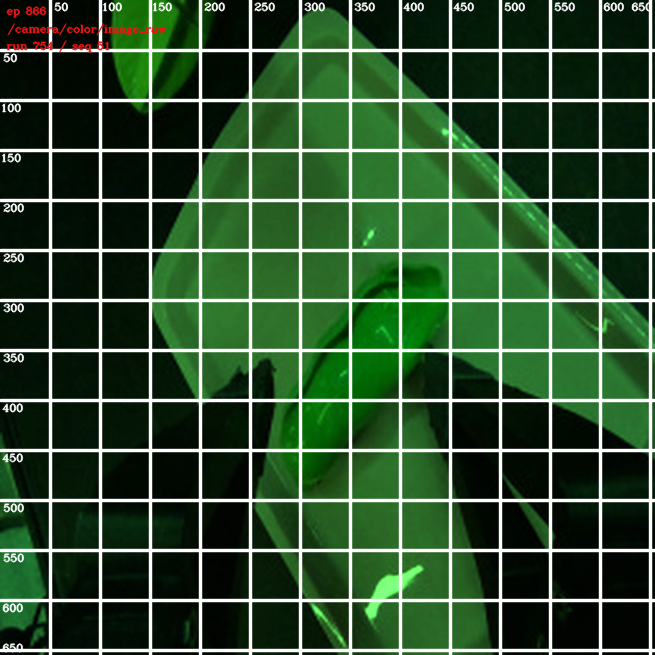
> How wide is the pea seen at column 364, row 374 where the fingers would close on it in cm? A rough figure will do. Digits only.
3
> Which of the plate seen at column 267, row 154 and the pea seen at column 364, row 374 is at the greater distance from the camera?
plate
